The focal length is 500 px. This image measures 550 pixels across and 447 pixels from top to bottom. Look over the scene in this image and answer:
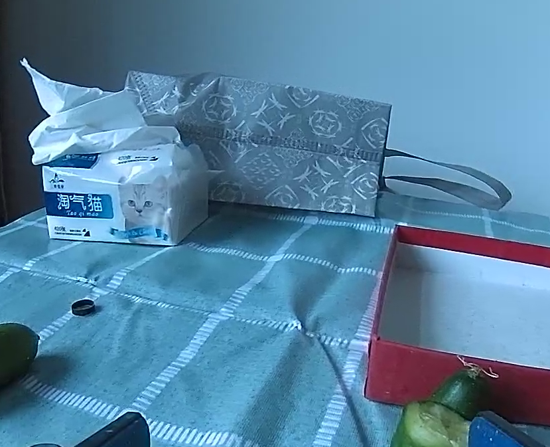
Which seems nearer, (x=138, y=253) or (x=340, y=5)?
(x=138, y=253)

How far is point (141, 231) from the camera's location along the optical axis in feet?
1.357

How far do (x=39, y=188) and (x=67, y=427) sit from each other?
0.900 m

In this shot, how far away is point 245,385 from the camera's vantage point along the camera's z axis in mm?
236

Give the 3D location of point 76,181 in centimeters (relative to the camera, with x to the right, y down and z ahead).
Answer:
(-17.1, -4.0, 40.7)

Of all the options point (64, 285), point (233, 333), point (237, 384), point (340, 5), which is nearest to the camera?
point (237, 384)

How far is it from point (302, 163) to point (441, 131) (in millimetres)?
339

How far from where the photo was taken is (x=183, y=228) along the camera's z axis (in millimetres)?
433

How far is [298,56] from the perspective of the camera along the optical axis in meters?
0.781

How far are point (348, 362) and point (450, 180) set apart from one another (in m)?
0.384

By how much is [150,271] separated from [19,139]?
0.802m

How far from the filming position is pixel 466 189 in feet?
1.887

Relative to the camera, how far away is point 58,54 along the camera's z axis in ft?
2.978

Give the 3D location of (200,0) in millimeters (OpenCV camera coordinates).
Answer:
(-133, -391, 802)

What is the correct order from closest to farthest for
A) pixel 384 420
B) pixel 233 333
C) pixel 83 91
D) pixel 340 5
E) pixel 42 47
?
1. pixel 384 420
2. pixel 233 333
3. pixel 83 91
4. pixel 340 5
5. pixel 42 47

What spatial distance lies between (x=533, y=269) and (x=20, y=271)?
16.14 inches

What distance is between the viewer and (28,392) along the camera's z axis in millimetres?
223

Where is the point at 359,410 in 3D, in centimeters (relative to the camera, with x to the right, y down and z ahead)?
(4.0, 8.8, 22.2)

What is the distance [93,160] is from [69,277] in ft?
0.378

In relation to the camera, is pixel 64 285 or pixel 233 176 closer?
pixel 64 285

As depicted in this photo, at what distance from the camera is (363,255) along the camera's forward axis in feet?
1.351

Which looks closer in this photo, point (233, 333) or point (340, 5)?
point (233, 333)

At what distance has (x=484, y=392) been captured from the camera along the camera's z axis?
0.181 meters
